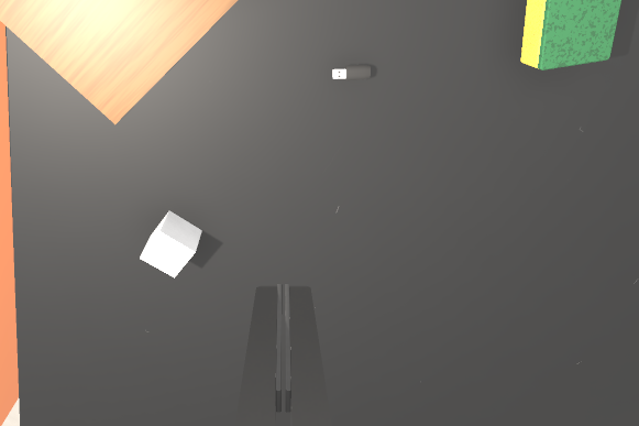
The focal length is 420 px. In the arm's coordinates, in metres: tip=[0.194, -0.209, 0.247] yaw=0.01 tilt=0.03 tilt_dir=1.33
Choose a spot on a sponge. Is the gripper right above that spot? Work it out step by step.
Sponge: at (574, 3)
Going straight down, the gripper lands at: (281, 71)
Error right in the image ≈ 0.231 m
Error up in the image ≈ 0.059 m
Image right, in the arm's axes = (cos(yaw), sin(yaw)) = (cos(0.01), sin(0.01)) = (1.000, 0.010)
Image up, in the arm's axes = (-sin(yaw), cos(yaw)) = (-0.010, 1.000)
Move = error right × image right + error up × image up = 0.231 × (1.000, 0.010) + 0.059 × (-0.010, 1.000) = (0.230, 0.061) m
Target = tip + move = (0.194, -0.209) + (0.230, 0.061) = (0.424, -0.148) m
Length of the move = √(0.230² + 0.061²) = 0.238 m
Lined up (within 0.02 m)? 0.238 ≥ 0.02, so no
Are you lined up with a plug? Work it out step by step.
Plug: at (352, 73)
Going straight down, the gripper lands at: (281, 71)
Error right in the image ≈ 0.063 m
Error up in the image ≈ 0.000 m
Image right, in the arm's axes = (cos(yaw), sin(yaw)) = (cos(0.01), sin(0.01)) = (1.000, 0.010)
Image up, in the arm's axes = (-sin(yaw), cos(yaw)) = (-0.010, 1.000)
Move = error right × image right + error up × image up = 0.063 × (1.000, 0.010) + 0.000 × (-0.010, 1.000) = (0.063, 0.001) m
Target = tip + move = (0.194, -0.209) + (0.063, 0.001) = (0.257, -0.208) m
Length of the move = √(0.063² + 0.001²) = 0.063 m
Lined up (within 0.02 m)? 0.063 ≥ 0.02, so no
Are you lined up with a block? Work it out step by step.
Block: at (172, 244)
Going straight down, the gripper lands at: (281, 71)
Error right in the image ≈ -0.113 m
Error up in the image ≈ -0.162 m
Image right, in the arm's axes = (cos(yaw), sin(yaw)) = (cos(0.01), sin(0.01)) = (1.000, 0.010)
Image up, in the arm's axes = (-sin(yaw), cos(yaw)) = (-0.010, 1.000)
Move = error right × image right + error up × image up = -0.113 × (1.000, 0.010) + (-0.162) × (-0.010, 1.000) = (-0.111, -0.163) m
Target = tip + move = (0.194, -0.209) + (-0.111, -0.163) = (0.083, -0.372) m
Length of the move = √((-0.111)² + (-0.163)²) = 0.197 m
Lined up (within 0.02 m)? 0.197 ≥ 0.02, so no
